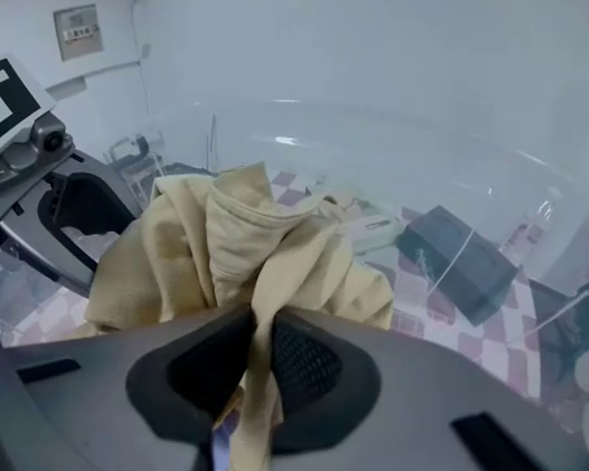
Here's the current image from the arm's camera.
Of the two, point (199, 98) and point (384, 57), the one nearest the camera is point (384, 57).
The camera sees point (239, 281) at a depth of 11.3 centimetres.
A string stretched from point (384, 57) to point (239, 281) would measure 129.2 centimetres.
Going straight from point (429, 158) to point (199, 98) covers 190.4 centimetres.
Point (177, 90) appears at a camera distance of 140.7 centimetres.
